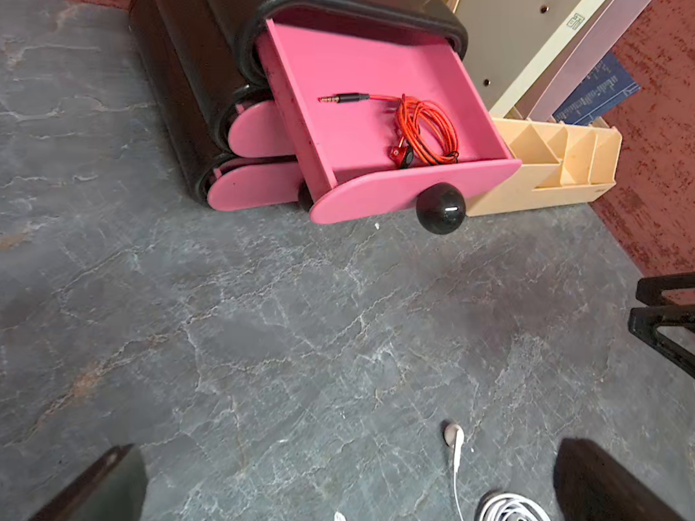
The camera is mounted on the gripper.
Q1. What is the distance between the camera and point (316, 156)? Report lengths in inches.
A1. 8.6

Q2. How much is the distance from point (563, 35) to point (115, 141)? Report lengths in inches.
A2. 16.5

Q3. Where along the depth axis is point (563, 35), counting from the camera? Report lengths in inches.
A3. 16.0

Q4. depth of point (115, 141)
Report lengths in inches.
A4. 13.6

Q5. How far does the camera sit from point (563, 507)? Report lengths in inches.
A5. 3.9

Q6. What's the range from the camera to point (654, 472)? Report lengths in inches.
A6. 17.5

